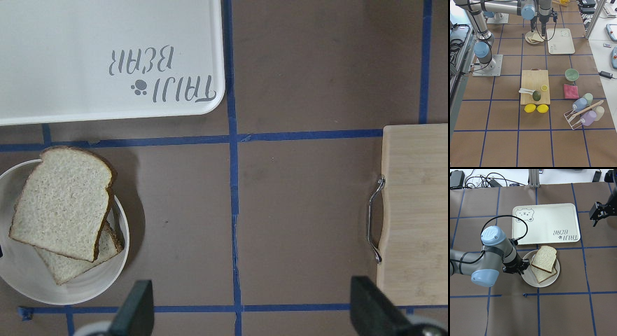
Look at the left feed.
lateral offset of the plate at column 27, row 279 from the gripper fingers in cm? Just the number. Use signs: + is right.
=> -29.1
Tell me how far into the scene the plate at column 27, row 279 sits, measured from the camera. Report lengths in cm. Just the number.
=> 45.1
